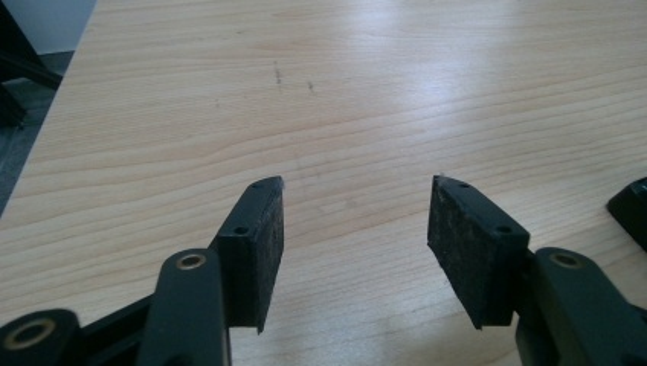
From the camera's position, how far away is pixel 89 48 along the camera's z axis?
26.3cm

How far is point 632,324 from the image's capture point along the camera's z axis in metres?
0.051

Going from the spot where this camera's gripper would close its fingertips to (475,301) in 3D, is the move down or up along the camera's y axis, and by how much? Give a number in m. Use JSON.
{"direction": "down", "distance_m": 0.021}

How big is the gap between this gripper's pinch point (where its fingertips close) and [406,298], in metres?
0.052

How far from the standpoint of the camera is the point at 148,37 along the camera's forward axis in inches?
10.83

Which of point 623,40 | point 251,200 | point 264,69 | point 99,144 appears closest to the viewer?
point 251,200

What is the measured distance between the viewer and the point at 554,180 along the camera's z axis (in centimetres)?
17.7

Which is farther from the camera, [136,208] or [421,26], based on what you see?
[421,26]

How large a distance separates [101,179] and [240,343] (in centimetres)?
12.0

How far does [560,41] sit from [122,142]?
13.30 inches

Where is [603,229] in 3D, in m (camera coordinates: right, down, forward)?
(0.134, 0.022, 0.157)

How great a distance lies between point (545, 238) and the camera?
0.154 metres

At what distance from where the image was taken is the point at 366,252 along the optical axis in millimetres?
150

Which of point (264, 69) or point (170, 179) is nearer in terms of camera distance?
point (170, 179)

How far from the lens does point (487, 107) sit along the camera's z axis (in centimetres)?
21.8

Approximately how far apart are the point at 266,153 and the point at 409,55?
14.7 cm

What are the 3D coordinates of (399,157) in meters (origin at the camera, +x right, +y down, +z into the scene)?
(0.042, -0.014, 0.188)

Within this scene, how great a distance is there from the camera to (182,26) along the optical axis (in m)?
0.287

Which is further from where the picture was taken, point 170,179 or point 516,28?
point 516,28

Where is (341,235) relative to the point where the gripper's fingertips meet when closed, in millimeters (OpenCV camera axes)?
(-2, 17, 42)

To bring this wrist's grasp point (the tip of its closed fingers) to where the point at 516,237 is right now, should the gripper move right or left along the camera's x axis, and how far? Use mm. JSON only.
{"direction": "right", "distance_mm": 31}

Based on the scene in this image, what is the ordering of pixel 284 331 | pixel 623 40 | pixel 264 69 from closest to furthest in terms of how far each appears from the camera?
1. pixel 284 331
2. pixel 264 69
3. pixel 623 40

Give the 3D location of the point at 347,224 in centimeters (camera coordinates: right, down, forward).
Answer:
(1.1, 2.0, 15.9)

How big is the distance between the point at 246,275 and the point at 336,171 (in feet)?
0.373

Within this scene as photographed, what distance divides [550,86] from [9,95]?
1477 mm

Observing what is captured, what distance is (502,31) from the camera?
0.283 meters

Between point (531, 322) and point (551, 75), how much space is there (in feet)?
0.785
